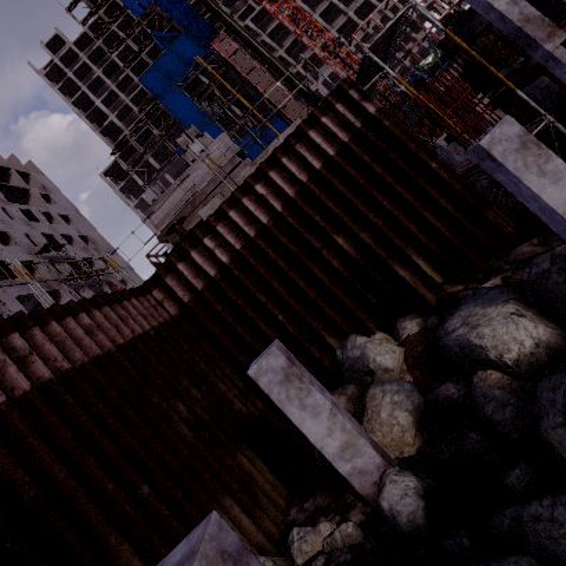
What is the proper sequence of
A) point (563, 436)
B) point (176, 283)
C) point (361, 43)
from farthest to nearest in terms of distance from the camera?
point (361, 43), point (176, 283), point (563, 436)

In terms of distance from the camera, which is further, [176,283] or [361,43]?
[361,43]

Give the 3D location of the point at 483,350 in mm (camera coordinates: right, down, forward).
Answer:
(3254, 1040, 7764)

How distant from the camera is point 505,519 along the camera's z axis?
242 inches

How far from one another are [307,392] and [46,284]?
40508 mm

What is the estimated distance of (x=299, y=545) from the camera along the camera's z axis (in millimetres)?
7303

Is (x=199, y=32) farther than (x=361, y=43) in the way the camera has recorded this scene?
Yes

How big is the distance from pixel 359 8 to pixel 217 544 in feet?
270

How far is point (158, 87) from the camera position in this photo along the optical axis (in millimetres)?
72464

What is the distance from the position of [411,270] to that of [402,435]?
4.96 metres

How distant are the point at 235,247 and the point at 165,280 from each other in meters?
2.14

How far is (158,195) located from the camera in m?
15.0

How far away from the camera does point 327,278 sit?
1167 cm

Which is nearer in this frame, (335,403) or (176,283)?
(335,403)

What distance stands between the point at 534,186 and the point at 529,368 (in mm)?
2877

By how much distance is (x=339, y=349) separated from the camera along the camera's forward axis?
1068 centimetres

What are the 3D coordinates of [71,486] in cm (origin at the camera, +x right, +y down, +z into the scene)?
(-248, 233, 536)

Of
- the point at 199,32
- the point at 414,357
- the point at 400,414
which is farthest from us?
the point at 199,32

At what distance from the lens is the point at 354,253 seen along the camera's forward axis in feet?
37.9

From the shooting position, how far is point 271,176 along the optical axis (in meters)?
11.5

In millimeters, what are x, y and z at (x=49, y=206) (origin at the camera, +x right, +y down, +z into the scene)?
(-30383, -9948, 54463)

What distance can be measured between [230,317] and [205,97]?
67739mm

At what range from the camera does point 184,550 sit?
261 cm
